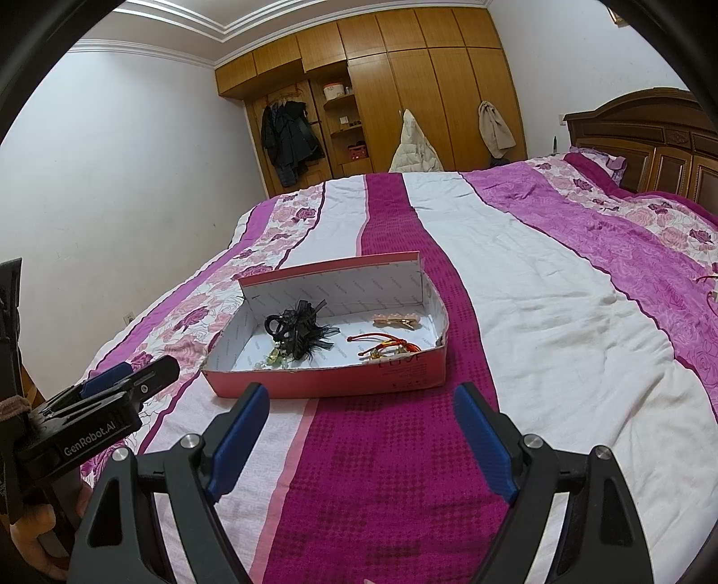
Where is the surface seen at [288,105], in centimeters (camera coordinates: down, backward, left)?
(-235.6, -242.2, 81.3)

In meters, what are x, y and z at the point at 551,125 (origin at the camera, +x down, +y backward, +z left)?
(-1.511, -1.428, -1.554)

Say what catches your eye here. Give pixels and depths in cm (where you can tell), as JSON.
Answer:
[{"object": "pink hair clip", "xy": [394, 320], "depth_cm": 35.7}, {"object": "charm", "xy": [273, 357], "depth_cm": 33.4}, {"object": "red-orange cord bracelet", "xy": [388, 344]}]

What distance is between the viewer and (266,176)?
2.994m

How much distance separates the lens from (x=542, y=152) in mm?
1729

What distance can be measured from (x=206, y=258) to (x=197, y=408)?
7.043 feet

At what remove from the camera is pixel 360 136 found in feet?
8.381

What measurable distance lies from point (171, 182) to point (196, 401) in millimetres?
2131

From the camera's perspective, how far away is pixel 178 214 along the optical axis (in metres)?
1.711

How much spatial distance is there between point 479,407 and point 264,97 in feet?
12.235

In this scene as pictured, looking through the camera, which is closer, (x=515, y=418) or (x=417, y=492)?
(x=417, y=492)

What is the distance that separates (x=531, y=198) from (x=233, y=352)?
1131 mm

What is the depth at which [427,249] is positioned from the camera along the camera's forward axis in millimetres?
569

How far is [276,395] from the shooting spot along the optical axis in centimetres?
28.1

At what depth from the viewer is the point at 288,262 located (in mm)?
682

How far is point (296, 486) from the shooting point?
0.187m

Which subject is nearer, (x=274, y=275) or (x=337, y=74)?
(x=274, y=275)

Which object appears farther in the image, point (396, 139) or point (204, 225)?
point (396, 139)
